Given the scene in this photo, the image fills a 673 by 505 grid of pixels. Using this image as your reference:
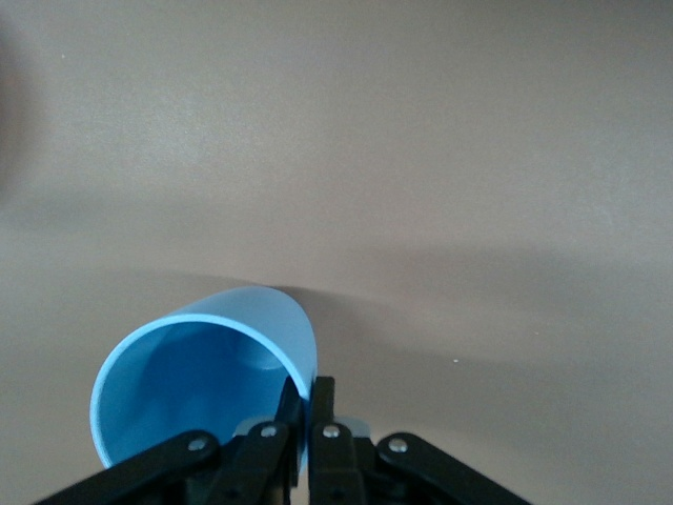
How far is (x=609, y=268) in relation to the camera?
23.0cm

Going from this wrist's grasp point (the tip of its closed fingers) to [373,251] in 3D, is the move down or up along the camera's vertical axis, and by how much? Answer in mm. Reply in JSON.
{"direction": "up", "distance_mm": 61}

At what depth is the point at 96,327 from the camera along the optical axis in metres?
0.253

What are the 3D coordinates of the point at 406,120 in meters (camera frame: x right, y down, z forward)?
(0.037, -0.074, 0.225)

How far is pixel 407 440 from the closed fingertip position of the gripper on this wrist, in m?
0.062

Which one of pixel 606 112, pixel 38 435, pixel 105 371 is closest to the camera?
pixel 105 371

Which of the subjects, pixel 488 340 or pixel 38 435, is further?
pixel 38 435

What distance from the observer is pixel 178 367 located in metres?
0.202

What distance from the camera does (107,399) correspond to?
0.495 ft

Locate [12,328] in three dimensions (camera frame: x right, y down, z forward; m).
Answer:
(-0.208, 0.047, 0.256)

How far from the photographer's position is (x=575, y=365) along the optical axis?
0.783 feet

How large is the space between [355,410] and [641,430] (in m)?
0.172

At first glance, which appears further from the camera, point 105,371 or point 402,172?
point 402,172

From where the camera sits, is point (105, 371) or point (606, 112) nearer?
point (105, 371)

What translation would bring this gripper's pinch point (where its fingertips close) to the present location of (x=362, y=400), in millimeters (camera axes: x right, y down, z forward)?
(25, 30, 85)

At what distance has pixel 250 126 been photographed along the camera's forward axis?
0.230m

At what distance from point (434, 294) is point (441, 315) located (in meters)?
0.013

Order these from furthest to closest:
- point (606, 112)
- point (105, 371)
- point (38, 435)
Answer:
point (38, 435) → point (606, 112) → point (105, 371)

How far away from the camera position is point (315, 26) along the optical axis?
0.726 ft

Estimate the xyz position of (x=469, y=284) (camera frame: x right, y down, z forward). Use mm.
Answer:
(76, 18, 236)

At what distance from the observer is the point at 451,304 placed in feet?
0.780

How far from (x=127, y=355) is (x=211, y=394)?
7.5cm

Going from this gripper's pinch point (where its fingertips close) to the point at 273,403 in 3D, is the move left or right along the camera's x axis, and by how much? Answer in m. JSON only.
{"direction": "left", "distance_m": 0.026}

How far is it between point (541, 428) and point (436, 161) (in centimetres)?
17.3

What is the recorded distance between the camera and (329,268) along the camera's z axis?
0.784 ft

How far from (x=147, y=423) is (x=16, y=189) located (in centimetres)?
17.4

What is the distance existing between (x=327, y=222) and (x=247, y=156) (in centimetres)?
5.9
